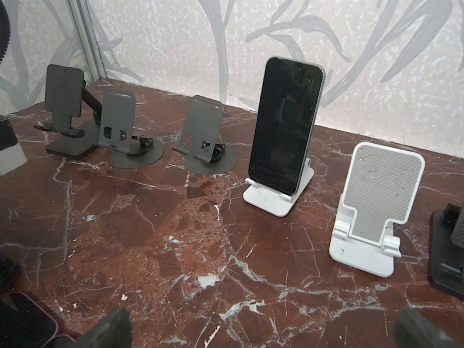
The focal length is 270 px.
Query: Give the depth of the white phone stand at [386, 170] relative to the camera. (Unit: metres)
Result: 0.266 metres
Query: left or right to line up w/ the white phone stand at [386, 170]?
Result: right
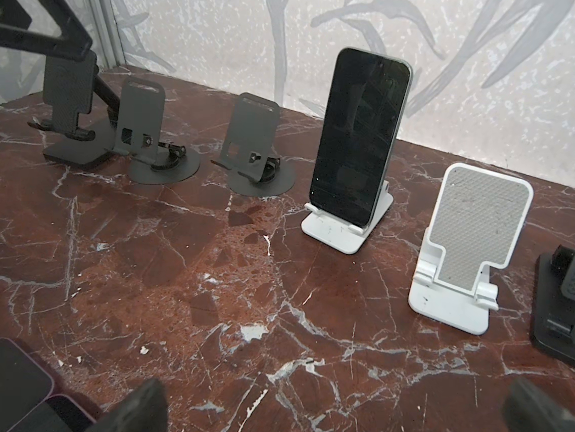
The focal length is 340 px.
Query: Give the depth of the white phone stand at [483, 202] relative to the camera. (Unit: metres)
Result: 0.270 metres
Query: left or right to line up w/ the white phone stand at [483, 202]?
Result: right
